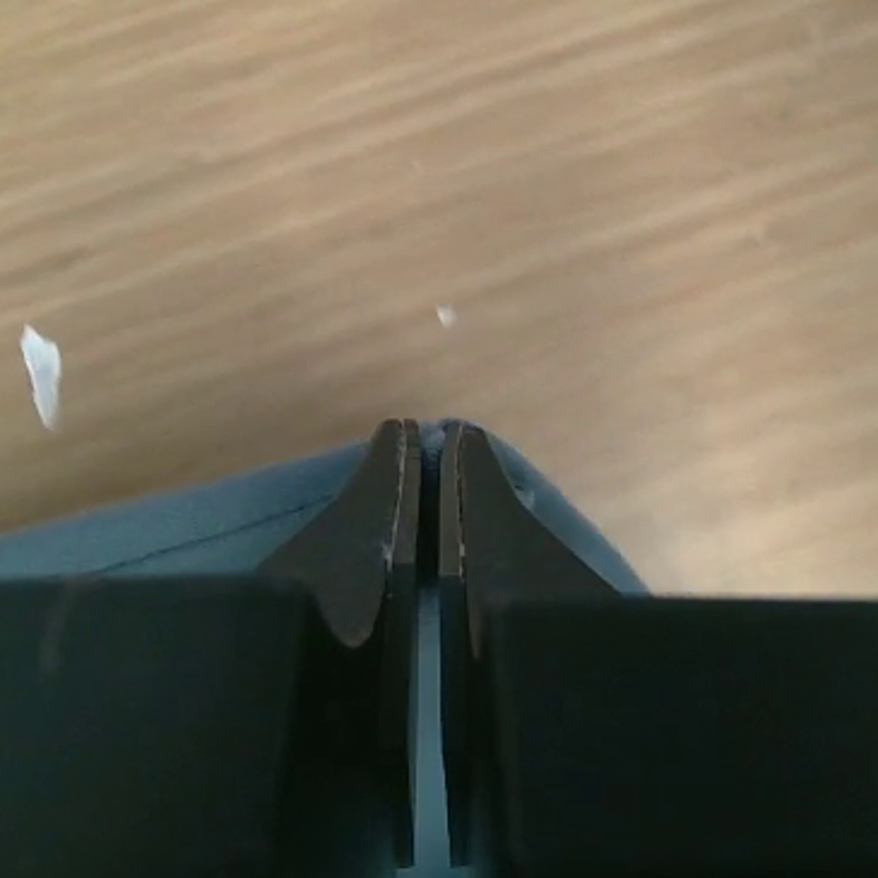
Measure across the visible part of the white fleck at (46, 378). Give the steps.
Physical span ≈ 2.7 cm
Edge pixels: (35, 330), (57, 419)
Span in the image = sqrt((57 - 35)^2 + (419 - 330)^2) = 92 px
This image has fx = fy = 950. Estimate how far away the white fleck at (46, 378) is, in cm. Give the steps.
Depth = focal length * physical span / span in the image = 950 * 2.7 / 92 = 27.9 cm
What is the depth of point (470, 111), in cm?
28.3
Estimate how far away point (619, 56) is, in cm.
28.6
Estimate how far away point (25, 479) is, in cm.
26.5
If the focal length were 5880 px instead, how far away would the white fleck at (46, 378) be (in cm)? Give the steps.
Depth = focal length * physical span / span in the image = 5880 * 2.7 / 92 = 172.6 cm
